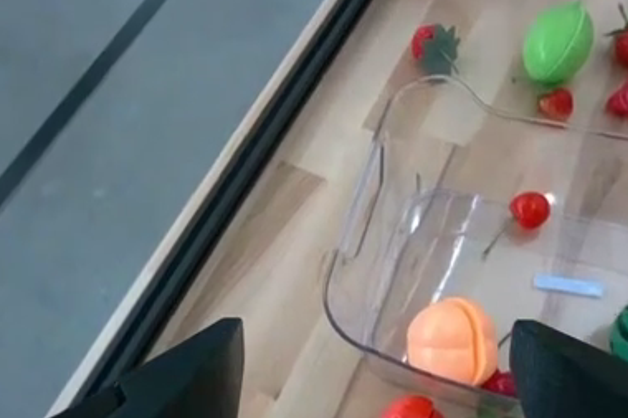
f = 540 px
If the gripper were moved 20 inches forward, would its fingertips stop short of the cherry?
no
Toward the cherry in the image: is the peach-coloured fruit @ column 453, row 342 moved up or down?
up
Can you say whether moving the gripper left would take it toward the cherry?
no
